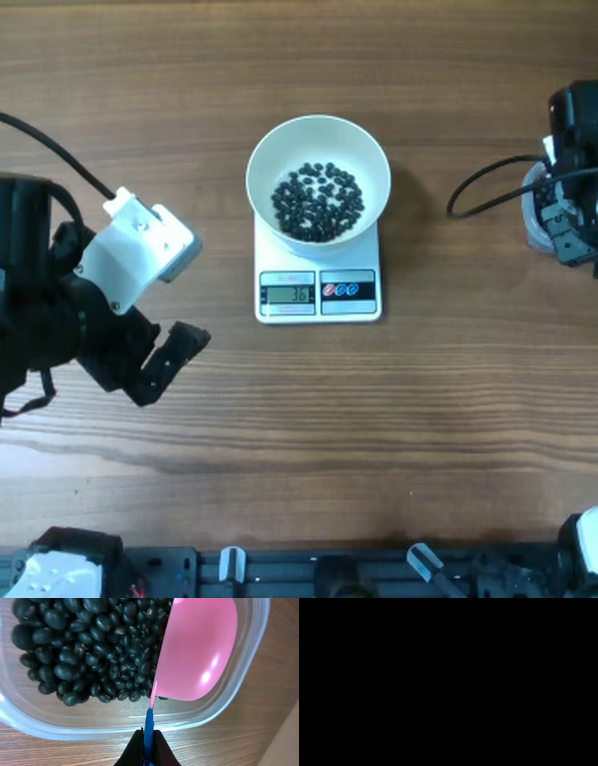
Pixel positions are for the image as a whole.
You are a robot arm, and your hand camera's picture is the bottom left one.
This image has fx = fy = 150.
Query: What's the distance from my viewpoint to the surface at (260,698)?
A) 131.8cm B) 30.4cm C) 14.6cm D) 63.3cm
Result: B
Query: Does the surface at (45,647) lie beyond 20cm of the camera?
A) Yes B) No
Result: B
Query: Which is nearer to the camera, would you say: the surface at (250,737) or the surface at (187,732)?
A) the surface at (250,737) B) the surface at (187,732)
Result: B
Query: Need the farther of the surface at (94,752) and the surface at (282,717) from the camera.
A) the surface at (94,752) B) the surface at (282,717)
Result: B
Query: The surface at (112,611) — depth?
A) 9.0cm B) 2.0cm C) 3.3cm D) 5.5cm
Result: A
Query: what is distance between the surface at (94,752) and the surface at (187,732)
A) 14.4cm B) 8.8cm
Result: A
